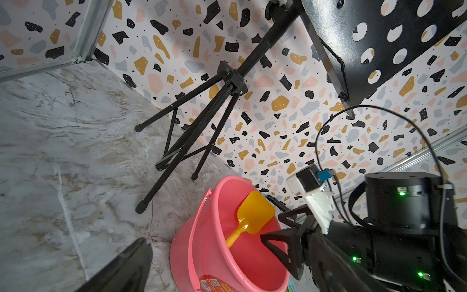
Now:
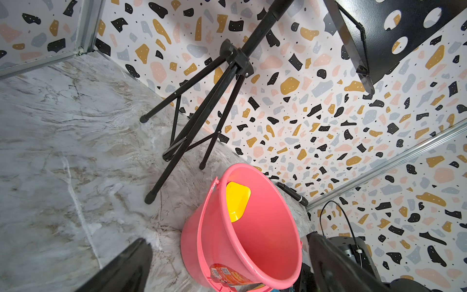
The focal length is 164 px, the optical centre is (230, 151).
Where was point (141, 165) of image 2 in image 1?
[134, 174]
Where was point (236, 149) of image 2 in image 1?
[228, 161]
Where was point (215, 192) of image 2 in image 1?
[207, 203]
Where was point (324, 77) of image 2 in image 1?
[311, 97]
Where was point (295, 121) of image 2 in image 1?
[285, 136]
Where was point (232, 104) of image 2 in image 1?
[226, 118]
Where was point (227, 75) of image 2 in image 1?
[223, 93]
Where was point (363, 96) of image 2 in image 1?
[347, 117]
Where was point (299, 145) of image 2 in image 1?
[288, 159]
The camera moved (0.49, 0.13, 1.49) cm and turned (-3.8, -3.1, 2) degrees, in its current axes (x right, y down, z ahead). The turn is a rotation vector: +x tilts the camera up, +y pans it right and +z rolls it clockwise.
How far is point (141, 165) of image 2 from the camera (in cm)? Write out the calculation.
In image 1: (134, 174)
Lens distortion: small
Corrected for the turn = (134, 174) rotated by (3.8, 3.1, -2) degrees = (147, 166)
Shift in x = 147 - 141 = 6 px, too small to triangulate
Depth ≈ 38.5 cm
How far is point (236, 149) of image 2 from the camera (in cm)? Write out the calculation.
In image 1: (228, 161)
Lens distortion: small
Corrected for the turn = (228, 161) rotated by (3.8, 3.1, -2) degrees = (237, 150)
Shift in x = 237 - 236 = 1 px, too small to triangulate
Depth ≈ 74.3 cm
